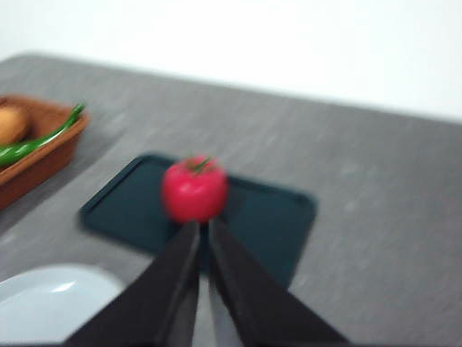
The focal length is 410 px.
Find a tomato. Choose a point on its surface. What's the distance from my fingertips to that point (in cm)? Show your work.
Where the fingertips would meet: at (205, 232), depth ~ 12.3 cm
Tomato: at (193, 188), depth ~ 45.2 cm
Ahead = object depth - fingertip depth = 45.2 - 12.3 = 32.9 cm
Right of the fingertips ~ -1.0 cm
Down from the fingertips ~ 3.1 cm
Distance = sqrt(ahead**2 + right**2 + down**2) = sqrt(32.9**2 + (-1.0)**2 + 3.1**2) = 33.1 cm
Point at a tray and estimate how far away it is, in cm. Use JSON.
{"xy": [267, 221], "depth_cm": 48.9}
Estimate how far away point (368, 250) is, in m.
0.45
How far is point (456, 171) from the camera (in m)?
0.56
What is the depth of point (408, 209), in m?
0.51
